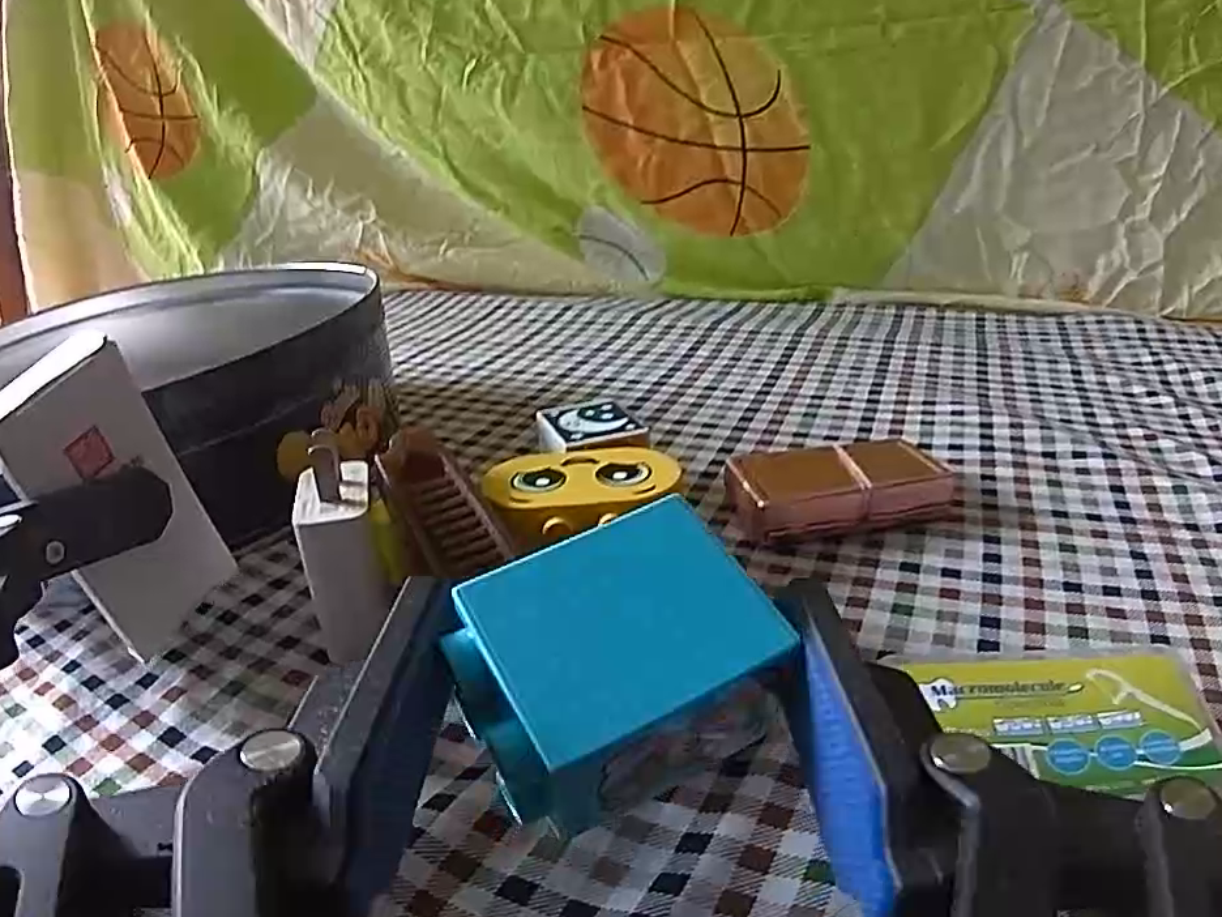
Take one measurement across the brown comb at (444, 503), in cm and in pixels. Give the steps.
Physical span: about 2.4 cm
Edge pixels: (406, 533), (471, 484)
Apparent span = sqrt((471 - 406)^2 + (533 - 484)^2) = 81 px
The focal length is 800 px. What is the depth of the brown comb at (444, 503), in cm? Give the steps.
Depth = focal length * physical span / apparent span = 800 * 2.4 / 81 = 23.7 cm
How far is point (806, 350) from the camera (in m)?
0.46
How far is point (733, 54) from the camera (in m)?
0.49
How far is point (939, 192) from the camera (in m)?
0.49
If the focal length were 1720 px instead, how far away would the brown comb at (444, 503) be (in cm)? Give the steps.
Depth = focal length * physical span / apparent span = 1720 * 2.4 / 81 = 51.0 cm
